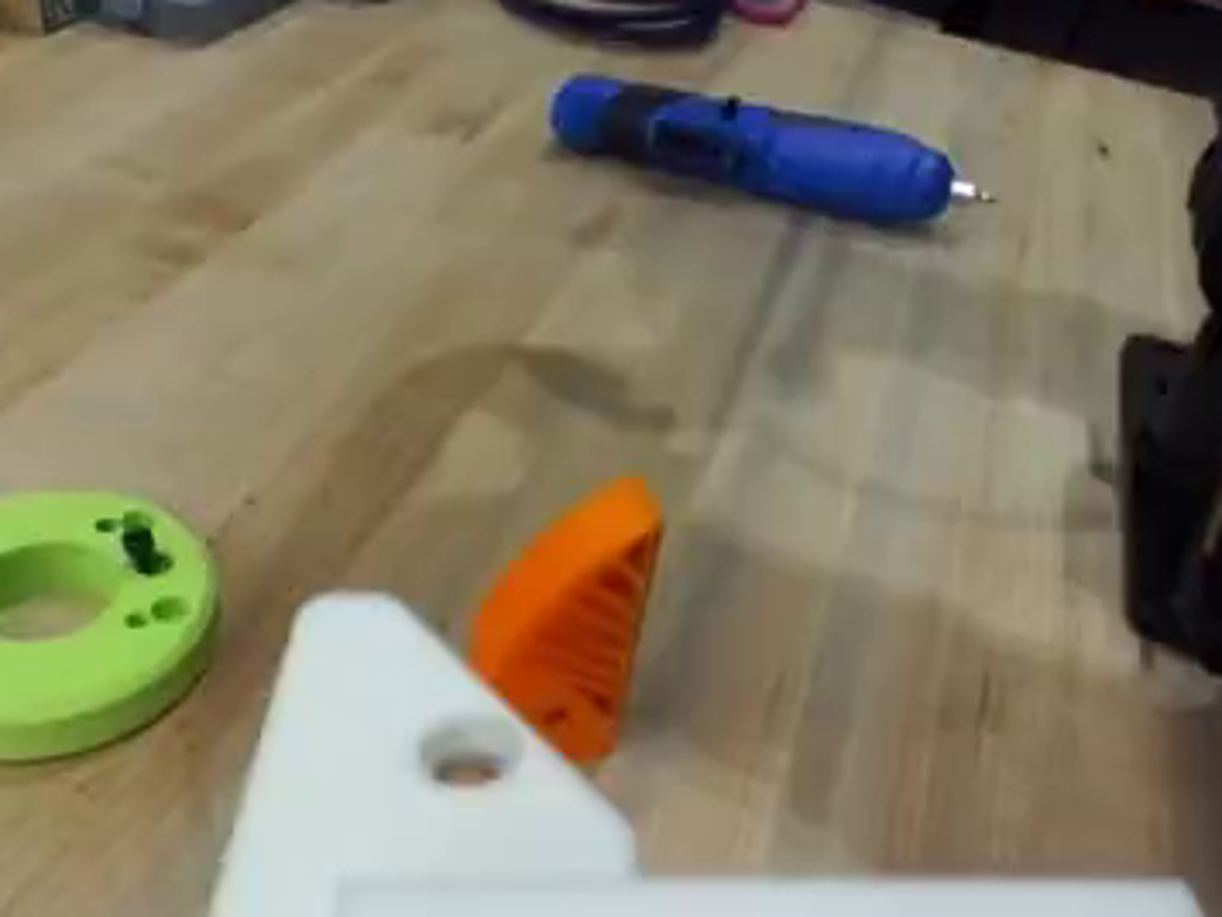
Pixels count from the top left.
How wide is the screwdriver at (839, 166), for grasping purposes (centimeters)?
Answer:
4.3 cm
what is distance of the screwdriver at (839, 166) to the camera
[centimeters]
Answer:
61.1 cm
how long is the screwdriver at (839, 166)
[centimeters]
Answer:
24.7 cm
